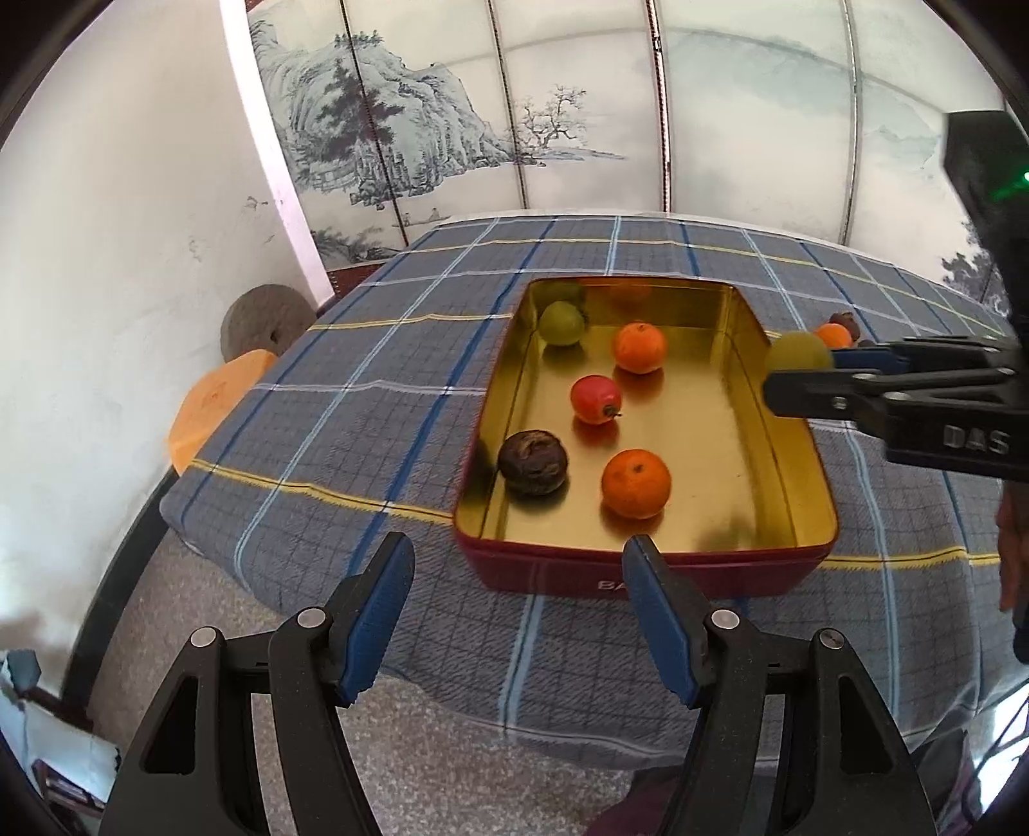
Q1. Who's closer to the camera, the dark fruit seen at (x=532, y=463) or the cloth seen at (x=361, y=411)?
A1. the dark fruit

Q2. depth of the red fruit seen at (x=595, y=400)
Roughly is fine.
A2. 24 cm

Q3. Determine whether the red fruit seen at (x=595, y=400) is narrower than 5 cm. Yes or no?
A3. yes

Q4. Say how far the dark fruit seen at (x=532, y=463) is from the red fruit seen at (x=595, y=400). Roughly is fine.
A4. 6 cm

